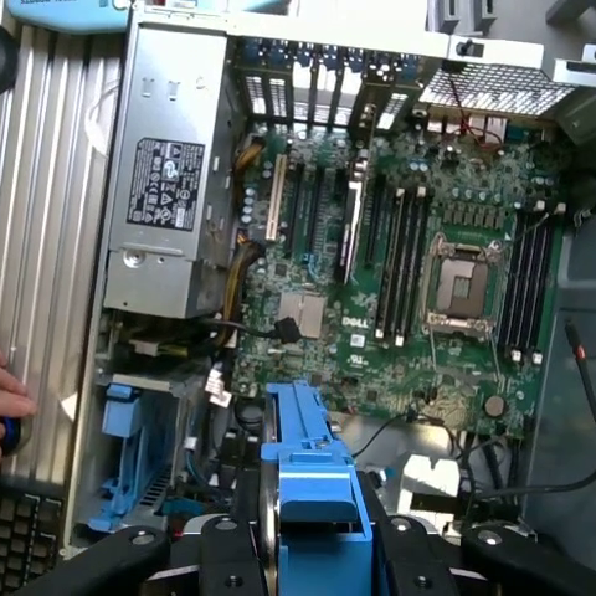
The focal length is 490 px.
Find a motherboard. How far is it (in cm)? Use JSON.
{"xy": [414, 279], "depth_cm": 49.2}
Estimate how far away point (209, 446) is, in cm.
49.9
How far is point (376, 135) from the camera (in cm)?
49.5
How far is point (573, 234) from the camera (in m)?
0.477
